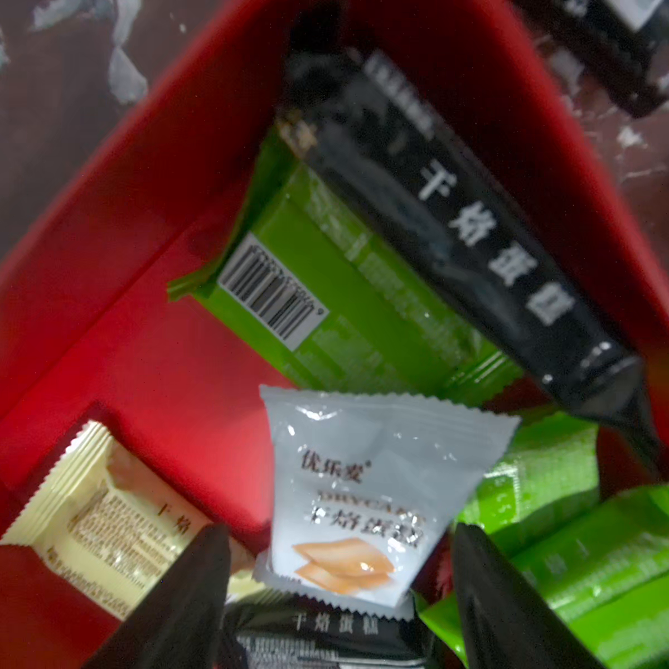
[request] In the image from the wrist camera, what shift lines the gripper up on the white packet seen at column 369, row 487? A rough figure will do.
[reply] Adjust 7 millimetres to the right and 11 millimetres up.
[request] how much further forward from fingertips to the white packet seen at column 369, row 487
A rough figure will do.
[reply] 7 millimetres forward.
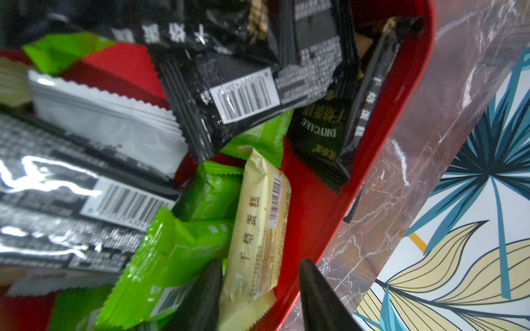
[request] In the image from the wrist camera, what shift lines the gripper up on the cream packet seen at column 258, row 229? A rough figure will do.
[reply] Adjust 1 millimetre to the left and 22 millimetres up.
